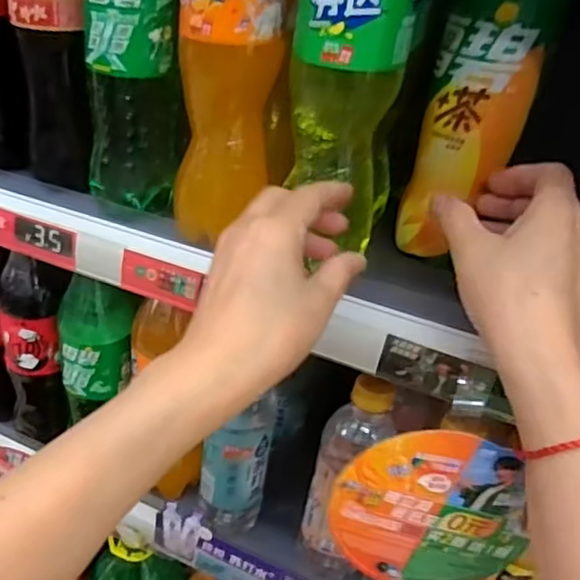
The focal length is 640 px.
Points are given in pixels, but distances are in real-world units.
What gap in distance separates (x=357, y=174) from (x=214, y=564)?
394 mm

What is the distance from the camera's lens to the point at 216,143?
42.3cm

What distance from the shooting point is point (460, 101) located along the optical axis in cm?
41.0

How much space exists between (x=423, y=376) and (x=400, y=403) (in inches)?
6.20

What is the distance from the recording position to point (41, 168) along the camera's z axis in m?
0.489

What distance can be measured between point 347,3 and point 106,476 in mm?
257

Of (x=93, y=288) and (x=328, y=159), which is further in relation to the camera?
(x=93, y=288)

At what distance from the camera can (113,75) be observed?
0.418 meters

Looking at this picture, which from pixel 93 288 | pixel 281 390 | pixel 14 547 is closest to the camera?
pixel 14 547

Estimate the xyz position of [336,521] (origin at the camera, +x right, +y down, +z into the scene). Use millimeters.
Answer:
(26, 132, 357)

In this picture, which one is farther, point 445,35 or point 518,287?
point 445,35

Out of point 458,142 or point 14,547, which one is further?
point 458,142

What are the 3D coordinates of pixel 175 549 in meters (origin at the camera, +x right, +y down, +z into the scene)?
(-0.113, 0.256, 0.598)

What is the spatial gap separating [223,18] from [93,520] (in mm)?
277

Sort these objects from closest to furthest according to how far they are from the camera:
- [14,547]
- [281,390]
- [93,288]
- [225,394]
[14,547], [225,394], [93,288], [281,390]

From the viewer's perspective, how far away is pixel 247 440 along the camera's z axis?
538 millimetres

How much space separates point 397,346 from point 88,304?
28.7 centimetres

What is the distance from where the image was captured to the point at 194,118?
41.8 centimetres

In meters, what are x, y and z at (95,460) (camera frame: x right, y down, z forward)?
(-0.077, 0.067, 0.241)

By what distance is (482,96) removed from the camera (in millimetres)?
404

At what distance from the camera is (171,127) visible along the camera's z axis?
18.08 inches

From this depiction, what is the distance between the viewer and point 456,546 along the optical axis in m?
0.361

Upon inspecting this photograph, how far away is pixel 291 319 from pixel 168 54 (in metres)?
0.221
